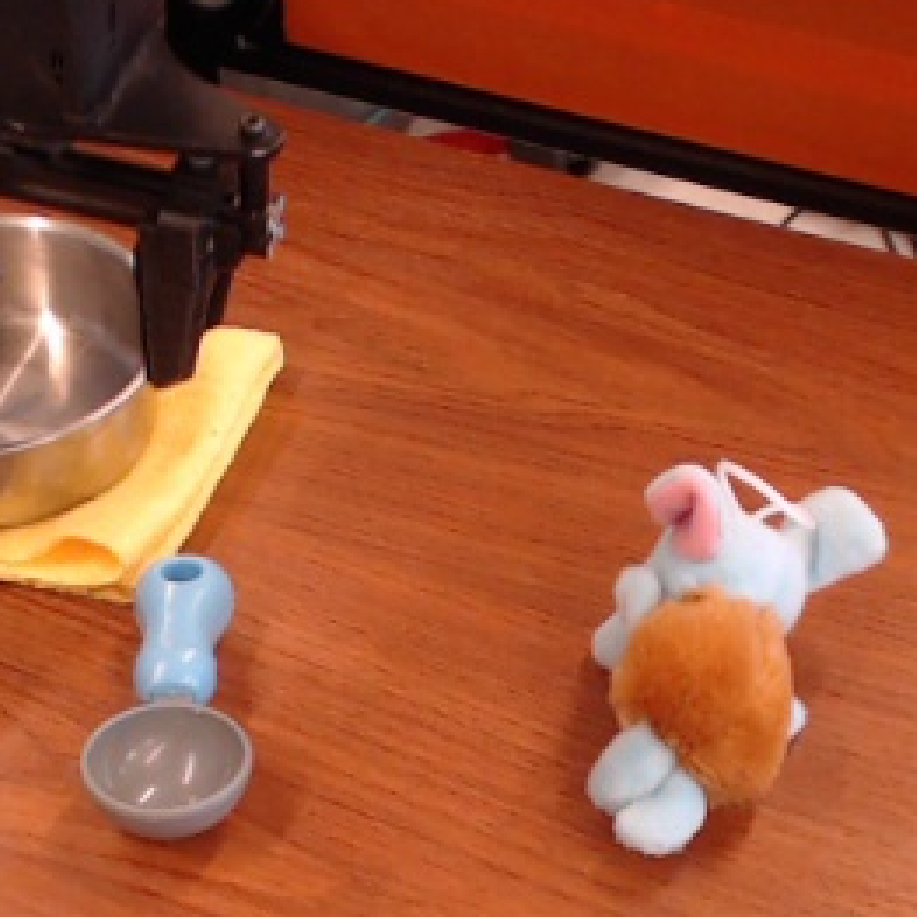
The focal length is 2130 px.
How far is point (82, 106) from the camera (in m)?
0.43
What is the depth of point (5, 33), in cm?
42.6
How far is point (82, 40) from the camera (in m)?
0.42
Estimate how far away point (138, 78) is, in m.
0.45
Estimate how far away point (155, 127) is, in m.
0.44
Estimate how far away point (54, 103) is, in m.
0.44
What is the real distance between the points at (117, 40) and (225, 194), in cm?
3.8
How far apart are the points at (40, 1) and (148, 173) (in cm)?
5.1
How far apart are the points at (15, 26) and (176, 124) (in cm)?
3.8
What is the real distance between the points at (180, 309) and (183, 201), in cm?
2.5
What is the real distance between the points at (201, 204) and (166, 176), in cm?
1.7
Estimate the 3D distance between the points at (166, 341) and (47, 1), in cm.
8.2
